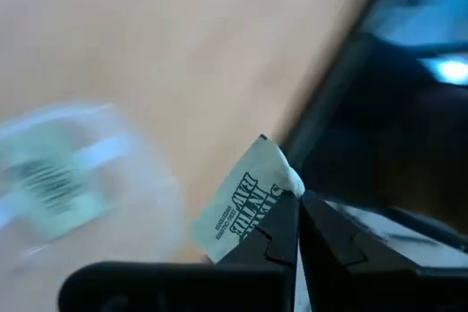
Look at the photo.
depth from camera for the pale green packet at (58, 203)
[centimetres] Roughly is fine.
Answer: Looking through the camera, the pale green packet at (58, 203) is about 16 cm away.
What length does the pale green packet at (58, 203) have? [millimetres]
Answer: The actual length of the pale green packet at (58, 203) is close to 62 mm.
